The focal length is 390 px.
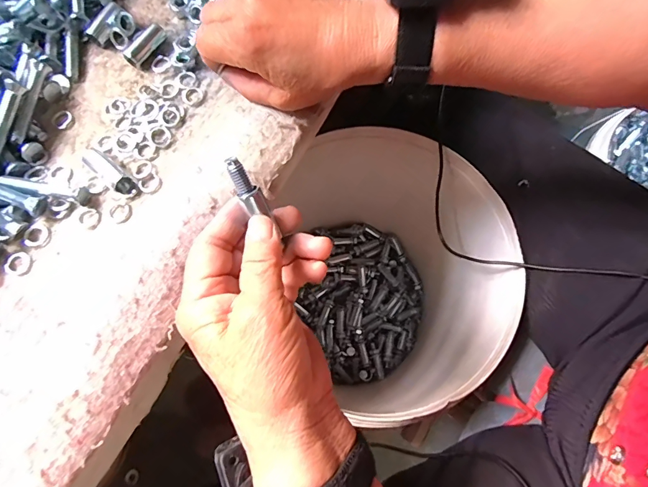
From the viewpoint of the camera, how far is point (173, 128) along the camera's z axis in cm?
27.3

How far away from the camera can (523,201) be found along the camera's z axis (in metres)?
0.415

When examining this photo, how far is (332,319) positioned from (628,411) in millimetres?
420

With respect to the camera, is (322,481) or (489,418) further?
(489,418)

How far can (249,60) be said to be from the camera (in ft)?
0.761

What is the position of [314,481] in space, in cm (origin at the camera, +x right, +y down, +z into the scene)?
(-0.4, 10.7, 17.7)

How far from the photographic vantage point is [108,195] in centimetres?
25.6

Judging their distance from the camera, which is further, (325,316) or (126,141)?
(325,316)

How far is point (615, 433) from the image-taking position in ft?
0.872

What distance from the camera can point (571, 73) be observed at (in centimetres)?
23.0

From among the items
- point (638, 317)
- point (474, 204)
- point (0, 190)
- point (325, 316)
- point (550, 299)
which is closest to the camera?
point (0, 190)

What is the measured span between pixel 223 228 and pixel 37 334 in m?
0.130

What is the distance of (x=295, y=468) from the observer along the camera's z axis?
0.176 metres

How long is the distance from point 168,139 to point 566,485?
0.387 metres

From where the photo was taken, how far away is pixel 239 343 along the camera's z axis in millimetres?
177

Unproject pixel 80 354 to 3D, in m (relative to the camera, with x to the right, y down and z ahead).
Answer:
(-0.136, 0.062, 0.220)

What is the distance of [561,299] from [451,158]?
18.7cm

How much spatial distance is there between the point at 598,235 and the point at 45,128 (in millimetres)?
481

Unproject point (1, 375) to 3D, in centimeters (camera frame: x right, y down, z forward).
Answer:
(-18.3, 7.5, 22.2)

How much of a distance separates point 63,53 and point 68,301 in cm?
18.4

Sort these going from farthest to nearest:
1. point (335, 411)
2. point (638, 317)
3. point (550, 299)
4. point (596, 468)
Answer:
point (550, 299) → point (638, 317) → point (596, 468) → point (335, 411)

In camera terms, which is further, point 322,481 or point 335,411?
point 335,411

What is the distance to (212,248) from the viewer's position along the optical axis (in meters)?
0.209
